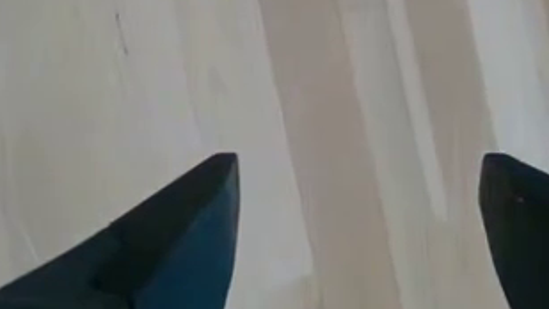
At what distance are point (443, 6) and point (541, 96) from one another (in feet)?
0.321

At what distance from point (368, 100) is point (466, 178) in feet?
0.277

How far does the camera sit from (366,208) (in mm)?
331

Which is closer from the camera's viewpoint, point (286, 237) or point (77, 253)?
point (77, 253)

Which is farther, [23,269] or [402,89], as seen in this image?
[402,89]

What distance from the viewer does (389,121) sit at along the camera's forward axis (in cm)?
33.7

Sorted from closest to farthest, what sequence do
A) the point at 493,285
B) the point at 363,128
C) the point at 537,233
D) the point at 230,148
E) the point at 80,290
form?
the point at 80,290, the point at 537,233, the point at 230,148, the point at 363,128, the point at 493,285

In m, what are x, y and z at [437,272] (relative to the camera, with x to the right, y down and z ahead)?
(0.099, 0.070, 0.349)

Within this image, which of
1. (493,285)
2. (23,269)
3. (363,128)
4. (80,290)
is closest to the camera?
(80,290)

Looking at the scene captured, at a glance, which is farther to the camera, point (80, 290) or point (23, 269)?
point (23, 269)

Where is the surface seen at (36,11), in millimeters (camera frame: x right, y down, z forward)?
(-110, -67, 266)

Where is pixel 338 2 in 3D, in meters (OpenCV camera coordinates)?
(0.037, -0.088, 0.325)

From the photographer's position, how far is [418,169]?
34.5 cm

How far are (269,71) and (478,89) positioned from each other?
0.145m

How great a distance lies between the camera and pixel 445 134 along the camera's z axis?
35.2 centimetres

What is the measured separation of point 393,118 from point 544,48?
13.6cm

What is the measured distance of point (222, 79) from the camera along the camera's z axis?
299 mm

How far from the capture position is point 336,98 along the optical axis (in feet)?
1.064

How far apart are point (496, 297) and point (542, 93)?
0.140 m

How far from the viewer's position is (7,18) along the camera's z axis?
262 millimetres

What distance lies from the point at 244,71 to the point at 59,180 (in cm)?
10.5

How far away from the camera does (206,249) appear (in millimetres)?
93

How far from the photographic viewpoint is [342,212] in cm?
32.5
